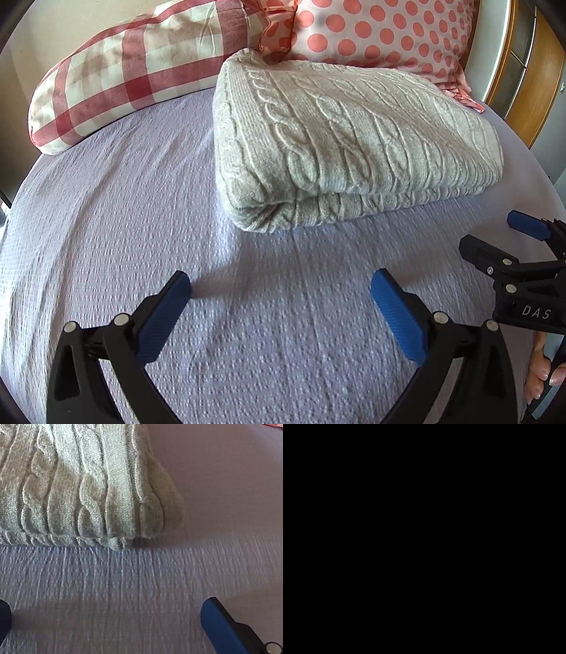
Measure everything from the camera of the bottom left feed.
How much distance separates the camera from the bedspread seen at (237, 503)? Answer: 164 millimeters
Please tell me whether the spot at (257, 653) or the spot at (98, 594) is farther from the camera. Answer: the spot at (98, 594)
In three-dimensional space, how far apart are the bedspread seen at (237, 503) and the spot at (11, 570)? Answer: 161 millimeters
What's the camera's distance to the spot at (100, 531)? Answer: 98 millimeters
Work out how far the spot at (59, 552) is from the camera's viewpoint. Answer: 122 millimeters
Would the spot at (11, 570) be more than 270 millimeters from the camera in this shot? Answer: no
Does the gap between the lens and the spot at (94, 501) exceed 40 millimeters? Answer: yes
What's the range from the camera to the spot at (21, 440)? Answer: 106 millimeters
